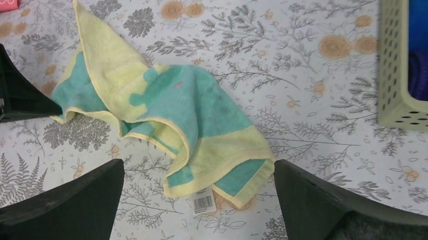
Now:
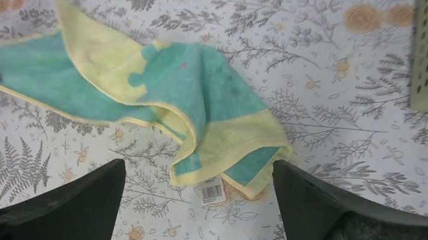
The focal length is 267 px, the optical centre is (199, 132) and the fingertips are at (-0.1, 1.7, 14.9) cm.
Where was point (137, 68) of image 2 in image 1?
[138, 90]
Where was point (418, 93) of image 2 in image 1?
[383, 110]
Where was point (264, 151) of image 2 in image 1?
[251, 163]
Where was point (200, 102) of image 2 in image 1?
[194, 119]
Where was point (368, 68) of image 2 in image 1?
[341, 89]
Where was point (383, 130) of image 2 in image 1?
[356, 144]
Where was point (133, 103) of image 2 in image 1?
[134, 120]
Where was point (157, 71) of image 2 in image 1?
[156, 91]
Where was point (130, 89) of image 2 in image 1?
[132, 108]
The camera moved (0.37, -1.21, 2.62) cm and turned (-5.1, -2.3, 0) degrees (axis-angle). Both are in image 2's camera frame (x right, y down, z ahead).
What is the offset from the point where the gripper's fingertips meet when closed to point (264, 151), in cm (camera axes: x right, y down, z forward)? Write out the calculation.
Same point in image 1: (251, 163)
Lens distortion: small, but the parallax is too slight for a reliable depth
Estimated depth ≈ 30.9 cm
Right of the camera = (x - centre x) * depth / focal length = (264 - 199) * 30.9 / 267 = 7.5 cm
Down from the camera = (y - centre y) * depth / focal length = (151 - 132) * 30.9 / 267 = 2.2 cm
From the fingertips = (right, down, depth) - fingertips = (7.5, 2.2, 30.9) - (-0.1, 1.7, 14.9) = (7.6, 0.5, 16.0) cm
Between the fingers? no
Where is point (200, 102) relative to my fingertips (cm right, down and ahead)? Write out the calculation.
Same point in image 1: (194, 119)
Lens distortion: small
With the camera's turn undone = (194, 119) rotated by (5.1, 2.3, 0) degrees = (205, 95)
Shift in y = 95 - 102 = -7 px, too small to triangulate
Estimated depth ≈ 30.8 cm
Right of the camera = (x - centre x) * depth / focal length = (200 - 199) * 30.8 / 267 = 0.1 cm
Down from the camera = (y - centre y) * depth / focal length = (102 - 132) * 30.8 / 267 = -3.5 cm
From the fingertips = (right, down, depth) - fingertips = (0.1, -3.5, 30.8) - (-0.1, 1.7, 14.9) = (0.2, -5.2, 15.9) cm
Between the fingers? no
